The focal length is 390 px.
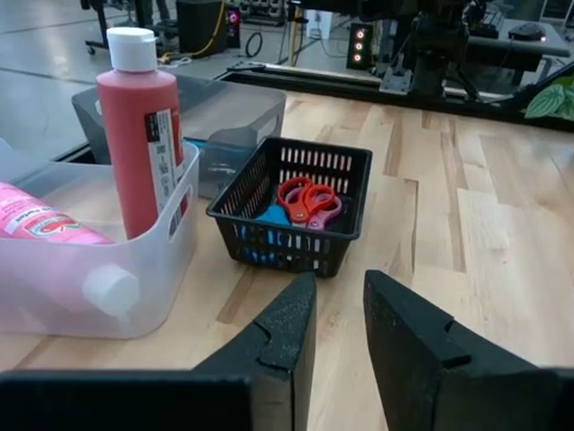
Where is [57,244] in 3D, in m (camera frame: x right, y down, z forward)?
(-0.122, 0.016, 0.212)

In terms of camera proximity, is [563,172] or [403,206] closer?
[403,206]

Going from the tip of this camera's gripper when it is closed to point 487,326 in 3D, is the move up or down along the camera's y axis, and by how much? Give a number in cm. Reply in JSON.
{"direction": "down", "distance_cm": 6.0}

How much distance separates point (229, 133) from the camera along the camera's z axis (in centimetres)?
36.0

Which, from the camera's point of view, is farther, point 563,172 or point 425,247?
point 563,172

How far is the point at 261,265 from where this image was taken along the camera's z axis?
0.313 meters

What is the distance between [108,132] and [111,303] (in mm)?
112

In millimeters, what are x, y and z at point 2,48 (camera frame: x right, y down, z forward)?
(-3142, -1848, 4415)

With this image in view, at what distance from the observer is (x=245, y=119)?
0.484 m

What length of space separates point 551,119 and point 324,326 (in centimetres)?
58.6

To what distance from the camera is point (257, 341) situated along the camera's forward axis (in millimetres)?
66

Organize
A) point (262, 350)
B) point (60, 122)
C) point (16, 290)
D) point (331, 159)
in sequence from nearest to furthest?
point (262, 350) < point (16, 290) < point (331, 159) < point (60, 122)

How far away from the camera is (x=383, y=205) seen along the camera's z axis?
40.8 cm

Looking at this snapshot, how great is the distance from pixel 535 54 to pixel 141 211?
108.8 centimetres

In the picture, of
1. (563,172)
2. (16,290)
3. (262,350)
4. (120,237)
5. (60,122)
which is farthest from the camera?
(60,122)

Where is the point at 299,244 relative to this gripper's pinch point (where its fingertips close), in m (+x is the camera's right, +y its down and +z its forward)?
(-0.006, 0.002, 0.179)

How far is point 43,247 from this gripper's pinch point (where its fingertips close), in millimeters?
178

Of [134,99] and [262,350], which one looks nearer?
[262,350]

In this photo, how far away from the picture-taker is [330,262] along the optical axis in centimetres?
29.2

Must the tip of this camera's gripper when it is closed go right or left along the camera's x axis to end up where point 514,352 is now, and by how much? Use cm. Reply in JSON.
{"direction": "right", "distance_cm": 14.0}

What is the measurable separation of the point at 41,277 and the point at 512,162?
21.24 inches

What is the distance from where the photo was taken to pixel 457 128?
605 mm

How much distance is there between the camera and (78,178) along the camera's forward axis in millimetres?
350

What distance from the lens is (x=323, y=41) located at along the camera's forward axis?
4812 millimetres

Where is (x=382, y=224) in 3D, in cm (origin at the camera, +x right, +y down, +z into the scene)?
(9.4, 0.9, 37.7)

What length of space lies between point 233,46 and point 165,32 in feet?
2.685

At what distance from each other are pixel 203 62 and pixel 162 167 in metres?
4.339
